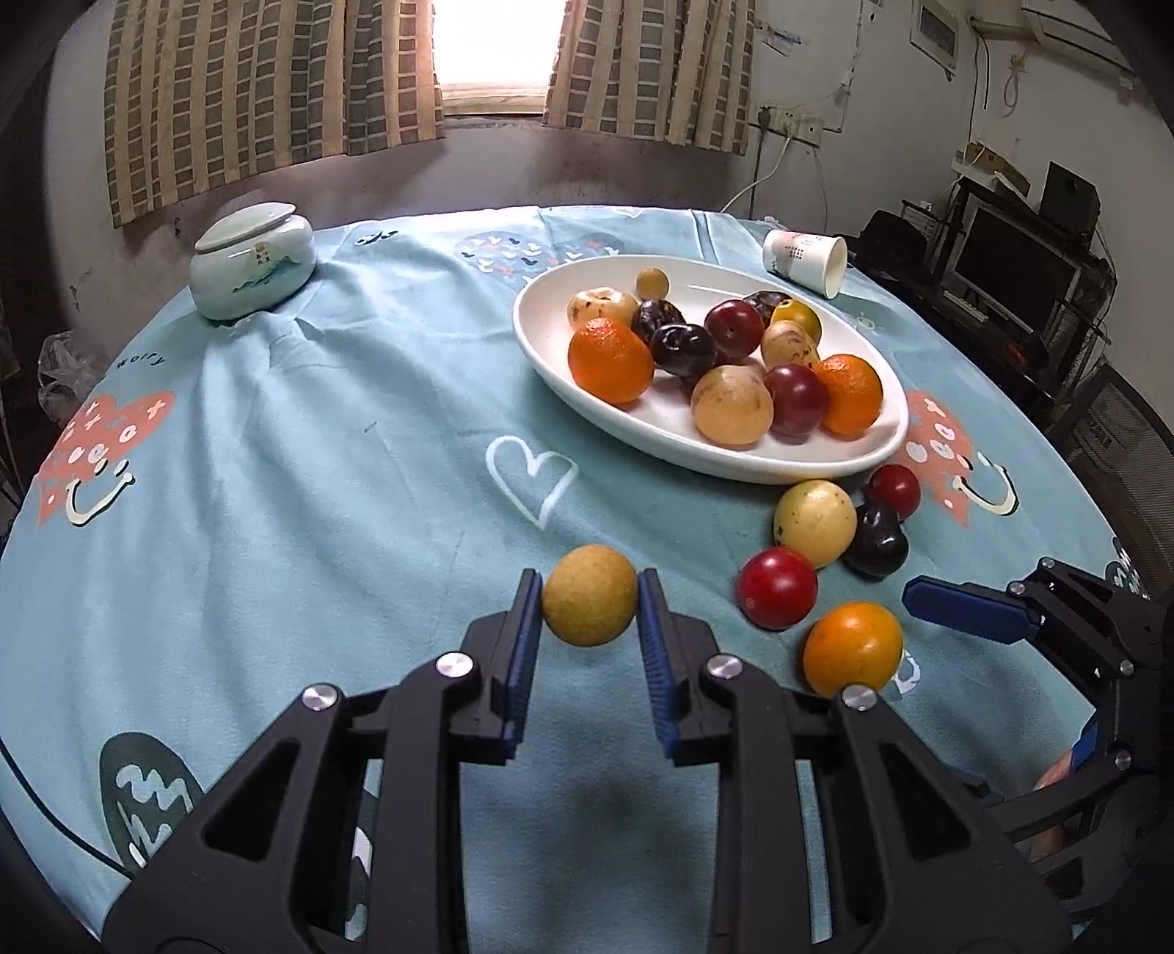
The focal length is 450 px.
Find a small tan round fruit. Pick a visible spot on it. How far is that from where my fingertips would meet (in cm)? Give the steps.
Where the fingertips would meet: pixel (585, 582), depth ~ 13.1 cm
Small tan round fruit: pixel (588, 607), depth ~ 10.8 cm
Ahead = object depth - fingertip depth = 10.8 - 13.1 = -2.3 cm
Right of the fingertips ~ 0.1 cm
Down from the fingertips ~ 0.0 cm
Distance = sqrt(ahead**2 + right**2 + down**2) = sqrt((-2.3)**2 + 0.1**2 + 0.0**2) = 2.3 cm
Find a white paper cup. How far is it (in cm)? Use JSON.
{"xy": [805, 261], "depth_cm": 40.1}
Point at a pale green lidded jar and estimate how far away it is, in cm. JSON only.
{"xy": [251, 261], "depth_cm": 27.5}
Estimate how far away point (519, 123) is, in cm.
77.4
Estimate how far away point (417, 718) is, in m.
0.06
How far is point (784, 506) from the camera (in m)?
0.17
